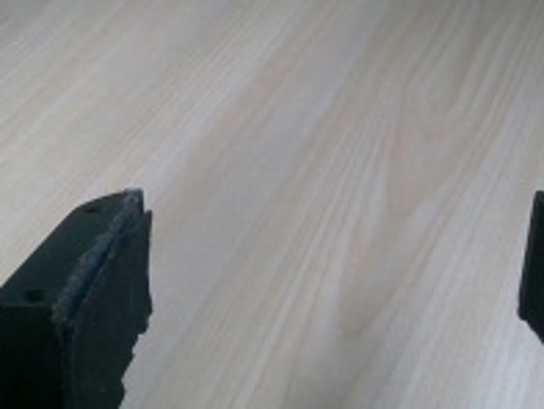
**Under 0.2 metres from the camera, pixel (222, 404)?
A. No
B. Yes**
B.

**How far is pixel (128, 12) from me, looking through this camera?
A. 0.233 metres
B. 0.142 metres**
A.

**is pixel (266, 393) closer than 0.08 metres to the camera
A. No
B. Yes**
A.

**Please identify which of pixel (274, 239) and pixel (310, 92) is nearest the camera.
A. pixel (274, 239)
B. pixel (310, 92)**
A.

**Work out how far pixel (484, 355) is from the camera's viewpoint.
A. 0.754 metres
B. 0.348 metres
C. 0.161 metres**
C.

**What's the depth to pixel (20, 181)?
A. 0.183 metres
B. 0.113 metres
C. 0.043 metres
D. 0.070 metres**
A.

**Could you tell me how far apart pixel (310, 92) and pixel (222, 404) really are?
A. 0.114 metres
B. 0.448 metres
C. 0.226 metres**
A.

